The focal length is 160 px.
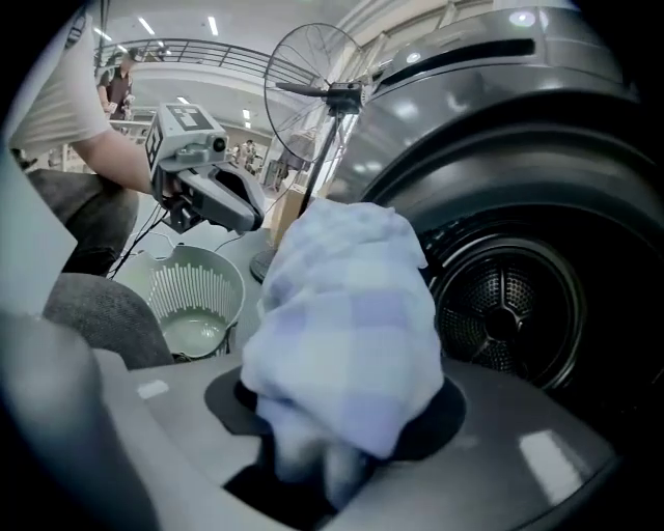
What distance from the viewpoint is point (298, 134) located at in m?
2.514

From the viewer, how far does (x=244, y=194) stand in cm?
15.7

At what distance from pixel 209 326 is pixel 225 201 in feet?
1.842

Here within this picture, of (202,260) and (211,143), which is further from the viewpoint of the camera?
(202,260)

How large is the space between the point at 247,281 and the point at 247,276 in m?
0.044

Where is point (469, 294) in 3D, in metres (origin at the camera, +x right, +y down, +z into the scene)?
(0.442, 0.084, 0.403)

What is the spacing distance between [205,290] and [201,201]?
0.467 meters

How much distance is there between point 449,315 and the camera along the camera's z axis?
0.452 metres

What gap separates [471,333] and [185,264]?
3.103ft

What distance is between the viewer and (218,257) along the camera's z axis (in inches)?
16.42

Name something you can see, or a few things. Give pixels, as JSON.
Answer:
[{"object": "washing machine drum", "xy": [507, 310]}, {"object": "checked cloth", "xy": [341, 341]}]

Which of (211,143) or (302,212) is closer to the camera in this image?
(211,143)

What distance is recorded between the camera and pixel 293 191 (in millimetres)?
941

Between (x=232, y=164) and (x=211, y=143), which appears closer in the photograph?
(x=211, y=143)

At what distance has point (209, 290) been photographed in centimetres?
45.2

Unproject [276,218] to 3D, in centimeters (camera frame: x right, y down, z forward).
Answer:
(-42.3, -38.5, 116.1)

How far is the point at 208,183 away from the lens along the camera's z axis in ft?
0.405

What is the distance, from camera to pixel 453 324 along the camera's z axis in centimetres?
43.6
